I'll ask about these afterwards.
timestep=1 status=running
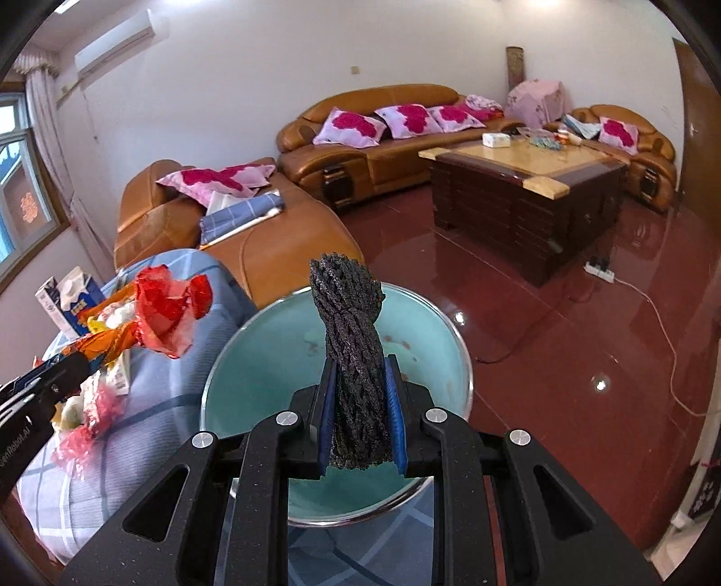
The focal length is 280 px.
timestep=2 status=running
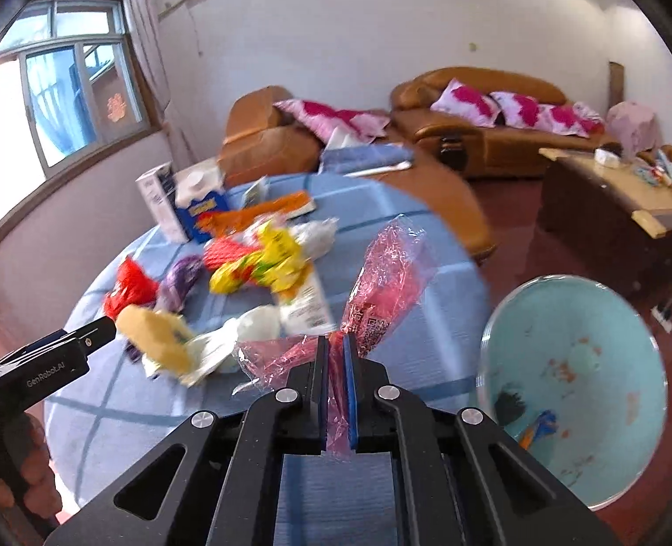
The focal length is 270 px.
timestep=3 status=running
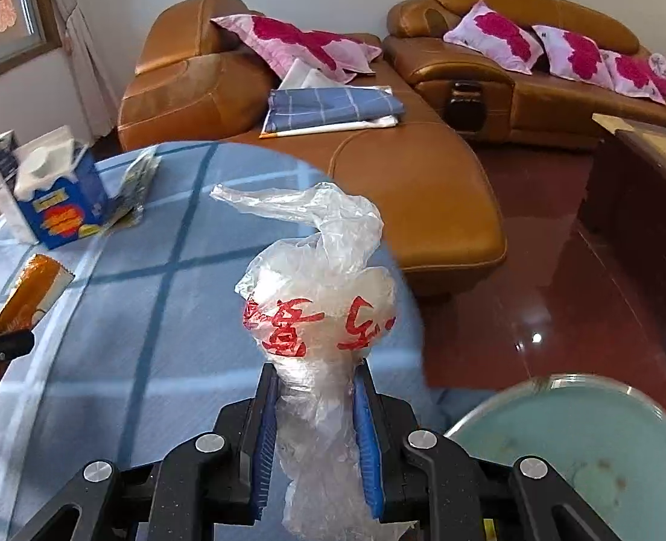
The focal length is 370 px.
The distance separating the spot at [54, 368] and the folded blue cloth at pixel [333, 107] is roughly 38in.
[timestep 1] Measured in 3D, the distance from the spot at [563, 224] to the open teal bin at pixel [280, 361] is 44in.
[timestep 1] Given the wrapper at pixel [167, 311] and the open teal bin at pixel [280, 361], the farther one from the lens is the open teal bin.
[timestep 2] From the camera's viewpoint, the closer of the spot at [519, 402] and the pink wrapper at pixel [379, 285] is the pink wrapper at pixel [379, 285].
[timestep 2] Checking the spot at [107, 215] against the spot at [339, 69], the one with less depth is the spot at [107, 215].
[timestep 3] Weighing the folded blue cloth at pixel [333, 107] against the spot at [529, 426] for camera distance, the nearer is the spot at [529, 426].
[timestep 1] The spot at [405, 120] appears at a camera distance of 77in.
